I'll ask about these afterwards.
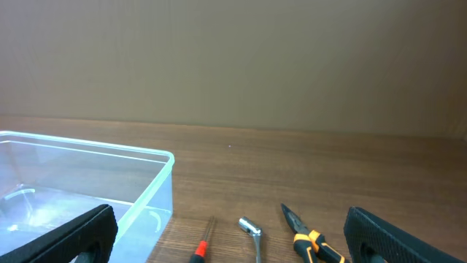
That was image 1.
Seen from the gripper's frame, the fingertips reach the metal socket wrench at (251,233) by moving 0.026 m right, 0.184 m down and 0.158 m forward.
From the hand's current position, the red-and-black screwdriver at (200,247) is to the left.
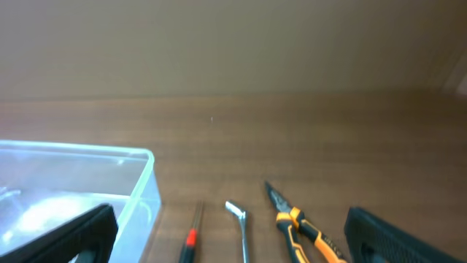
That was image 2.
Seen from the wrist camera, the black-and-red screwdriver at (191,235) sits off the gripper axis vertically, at 0.182 m down.
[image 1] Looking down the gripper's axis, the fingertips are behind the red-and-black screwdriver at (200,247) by 0.128 m.
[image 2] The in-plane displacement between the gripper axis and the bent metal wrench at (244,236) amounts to 0.017 m right and 0.187 m down.
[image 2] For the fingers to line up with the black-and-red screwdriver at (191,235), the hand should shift 0.053 m left.
